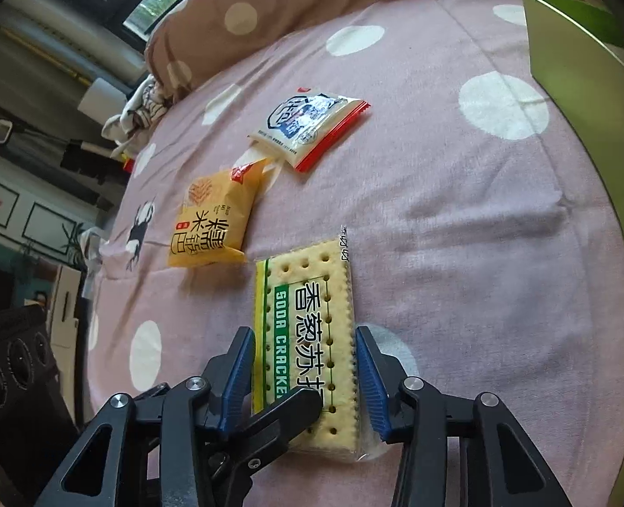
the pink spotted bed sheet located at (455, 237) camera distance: 114 mm.
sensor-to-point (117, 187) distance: 1135 mm.
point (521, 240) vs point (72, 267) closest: Point (521, 240).
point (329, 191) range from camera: 164 mm.
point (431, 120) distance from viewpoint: 144 mm.
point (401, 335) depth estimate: 112 mm.
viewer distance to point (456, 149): 129 mm.
